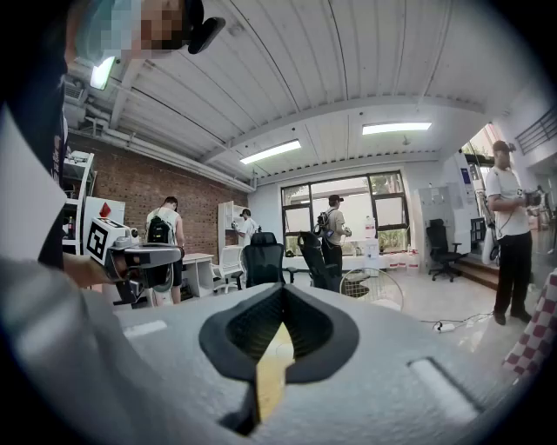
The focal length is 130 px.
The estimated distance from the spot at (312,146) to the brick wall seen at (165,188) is 3.4 m.
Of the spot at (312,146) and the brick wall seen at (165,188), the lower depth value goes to the brick wall seen at (165,188).
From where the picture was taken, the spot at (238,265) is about 2.7 m away.
